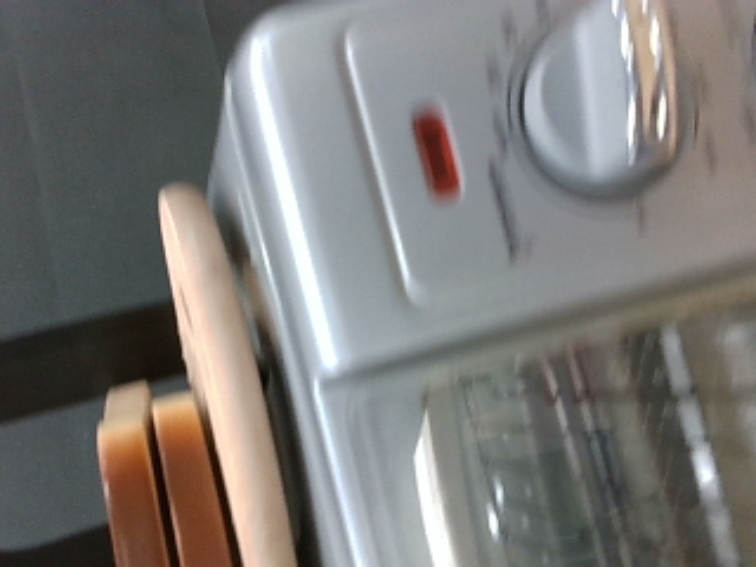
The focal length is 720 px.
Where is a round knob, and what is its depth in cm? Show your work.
Position in the image: (598, 90)
Edge pixels: (523, 98), (676, 98)
Apparent span = 676 − 523 = 153 px
Actual span ≈ 3.2 cm
Depth = focal length × actual span ÷ apparent span = 720 × 3.2 ÷ 153 = 15.1 cm
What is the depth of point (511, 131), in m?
0.158
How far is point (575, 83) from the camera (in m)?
0.152
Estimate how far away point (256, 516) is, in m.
0.175
